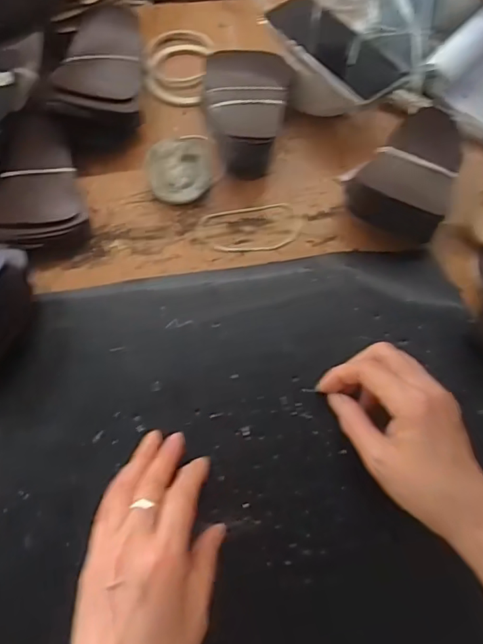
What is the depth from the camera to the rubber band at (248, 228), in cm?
50.9
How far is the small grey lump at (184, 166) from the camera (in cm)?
52.5
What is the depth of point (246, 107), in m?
0.507
